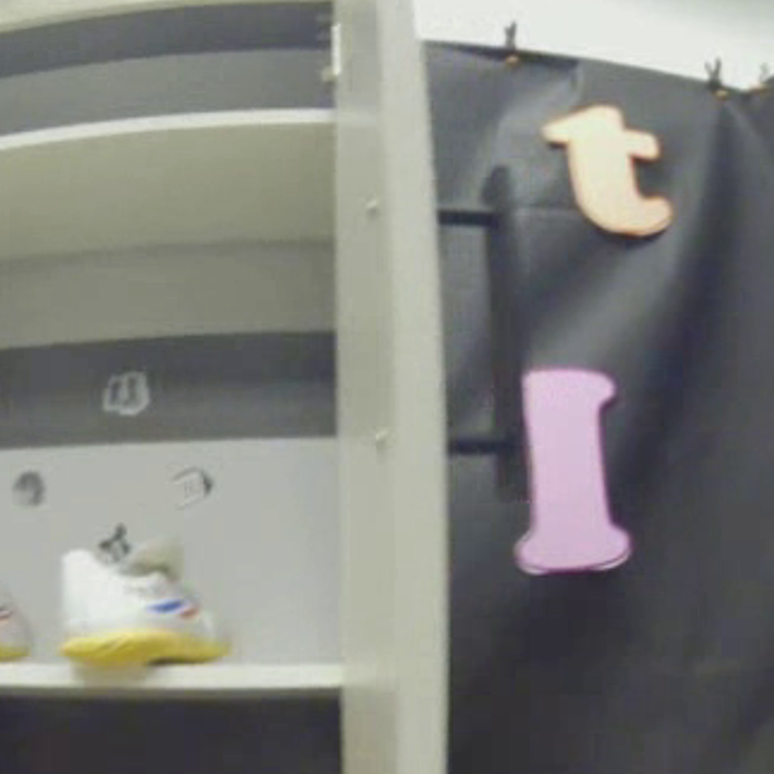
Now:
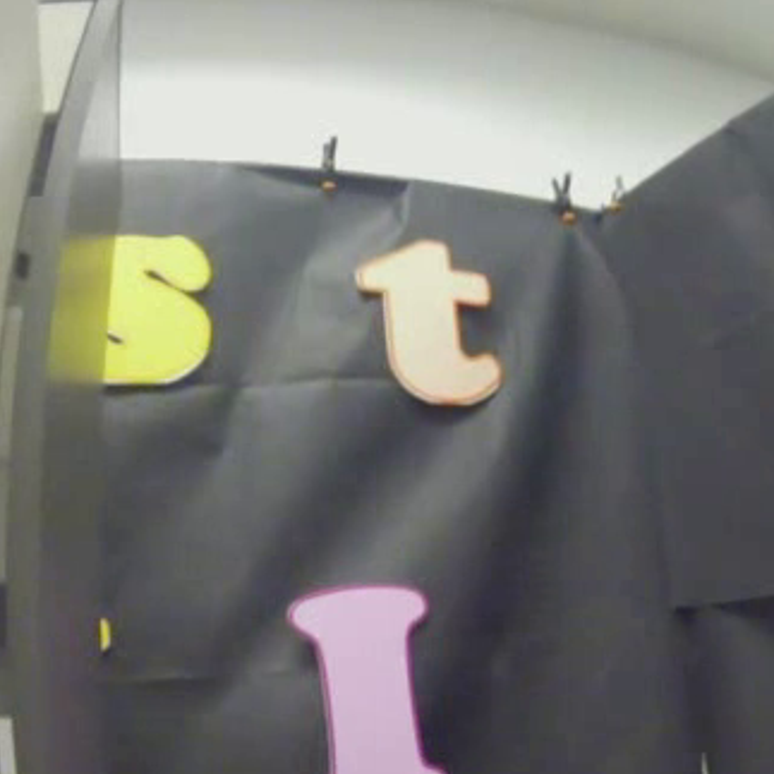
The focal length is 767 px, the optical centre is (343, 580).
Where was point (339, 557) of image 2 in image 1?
[539, 348]
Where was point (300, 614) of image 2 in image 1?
[509, 389]
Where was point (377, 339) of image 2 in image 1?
[565, 180]
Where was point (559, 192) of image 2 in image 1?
[712, 74]
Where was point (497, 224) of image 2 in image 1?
[660, 96]
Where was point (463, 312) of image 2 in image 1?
[637, 163]
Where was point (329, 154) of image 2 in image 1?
[510, 35]
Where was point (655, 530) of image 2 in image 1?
out of view
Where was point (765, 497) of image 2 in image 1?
out of view
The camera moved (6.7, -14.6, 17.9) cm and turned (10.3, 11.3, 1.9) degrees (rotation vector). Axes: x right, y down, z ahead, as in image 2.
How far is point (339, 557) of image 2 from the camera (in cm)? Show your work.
Match in image 1: (539, 348)
Lens distortion: too large to triangulate
Depth by eye ~ 86.4 cm
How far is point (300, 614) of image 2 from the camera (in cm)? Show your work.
Match in image 1: (509, 389)
Lens distortion: too large to triangulate
Depth by eye ~ 83.1 cm
